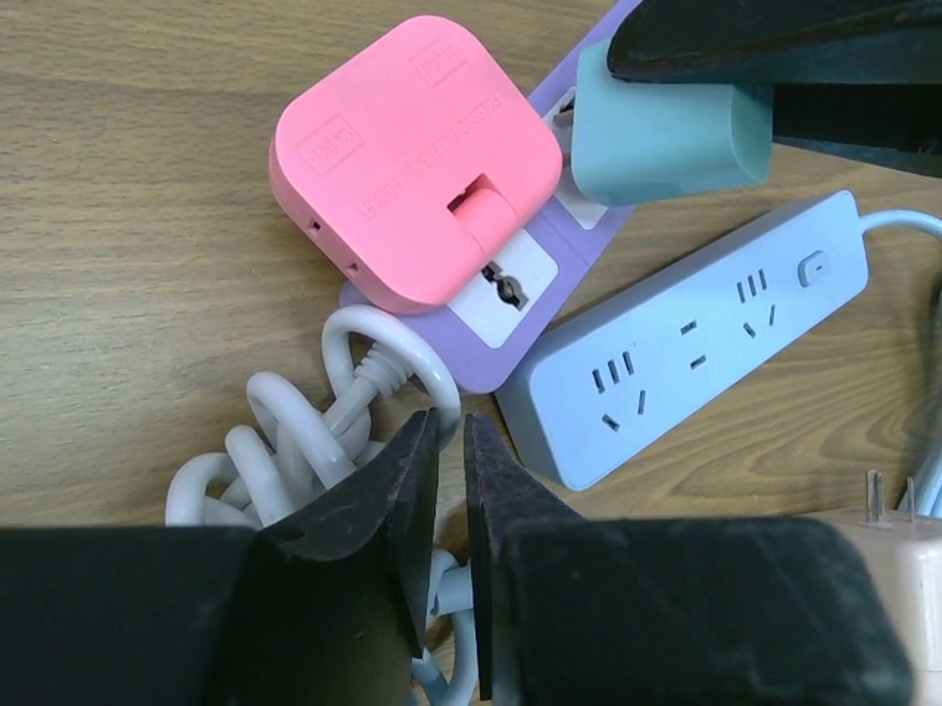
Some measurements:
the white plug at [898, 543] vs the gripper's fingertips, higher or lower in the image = lower
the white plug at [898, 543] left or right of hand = right
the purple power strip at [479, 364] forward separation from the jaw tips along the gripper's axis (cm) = 1.6
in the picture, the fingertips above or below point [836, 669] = above
